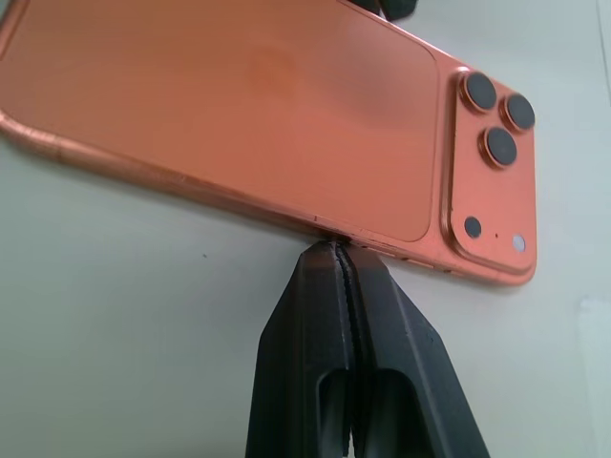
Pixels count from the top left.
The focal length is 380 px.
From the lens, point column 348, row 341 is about 61 millimetres away.
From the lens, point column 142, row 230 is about 88 millimetres away.
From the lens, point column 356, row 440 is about 64 millimetres away.
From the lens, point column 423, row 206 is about 108 millimetres away.
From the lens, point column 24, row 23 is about 81 millimetres away.
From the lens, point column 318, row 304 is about 65 millimetres away.
